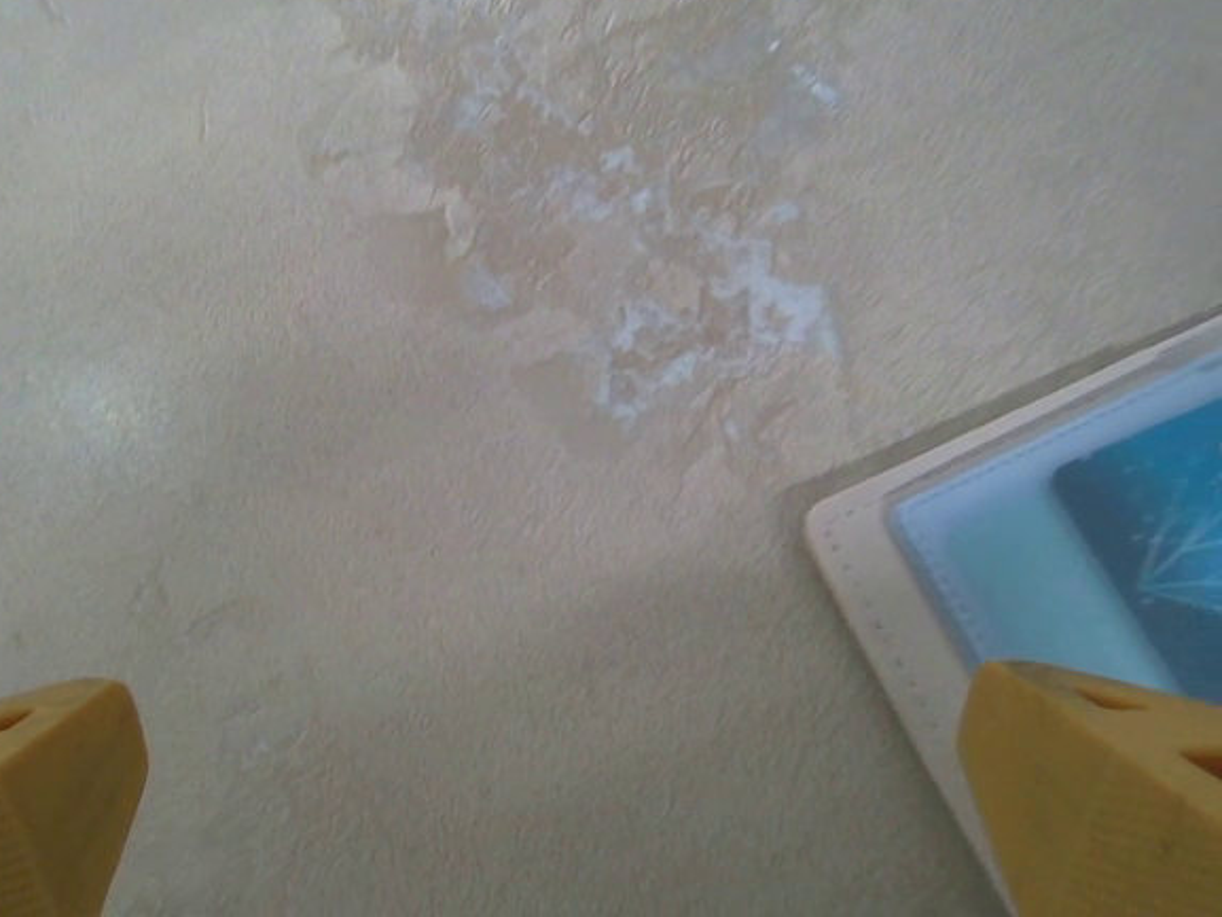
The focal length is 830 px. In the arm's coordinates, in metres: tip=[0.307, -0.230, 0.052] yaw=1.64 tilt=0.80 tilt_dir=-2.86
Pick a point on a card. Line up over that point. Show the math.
Card: pixel (1159, 536)
Going straight down, the gripper lands at: (592, 697)
Offset right in the image ≈ 0.081 m
Offset up in the image ≈ 0.021 m
Image right, in the arm's axes = (cos(yaw), sin(yaw)) = (cos(1.64), sin(1.64)) = (-0.069, 0.998)
Image up, in the arm's axes = (-sin(yaw), cos(yaw)) = (-0.998, -0.069)
Move = offset right × image right + offset up × image up = 0.081 × (-0.069, 0.998) + 0.021 × (-0.998, -0.069) = (-0.027, 0.079) m
Target = tip + move = (0.307, -0.230) + (-0.027, 0.079) = (0.280, -0.151) m
Distance to move = √((-0.027)² + 0.079²) = 0.083 m
Lined up already (within 0.02 m)? 0.083 ≥ 0.02, so no
